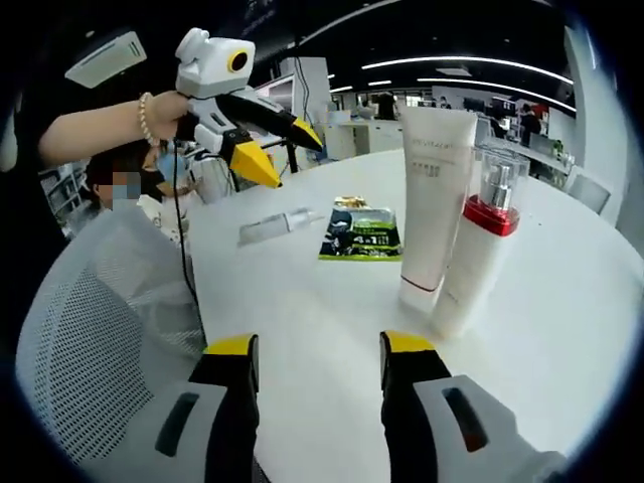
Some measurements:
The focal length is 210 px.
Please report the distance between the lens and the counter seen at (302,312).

Roughly 8.8 inches

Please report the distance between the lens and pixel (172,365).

Roughly 6.4 inches

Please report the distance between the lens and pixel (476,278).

Roughly 4.6 inches

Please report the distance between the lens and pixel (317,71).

Roughly 142.7 inches

